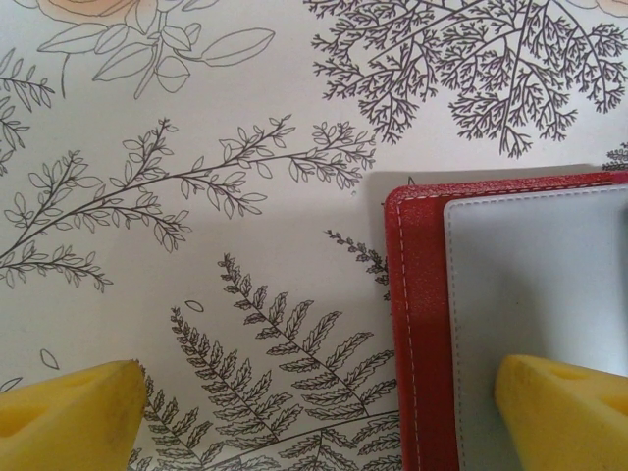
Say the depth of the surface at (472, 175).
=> Somewhere near 10.0 centimetres.
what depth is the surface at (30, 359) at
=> 10.3 centimetres, roughly.
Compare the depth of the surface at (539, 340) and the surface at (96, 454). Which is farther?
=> That's the surface at (539, 340).
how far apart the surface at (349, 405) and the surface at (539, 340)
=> Somewhere around 5.1 centimetres.
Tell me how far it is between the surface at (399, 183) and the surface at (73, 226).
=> I'd say 8.9 centimetres.
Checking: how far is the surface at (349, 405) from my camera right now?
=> Approximately 10.1 centimetres.
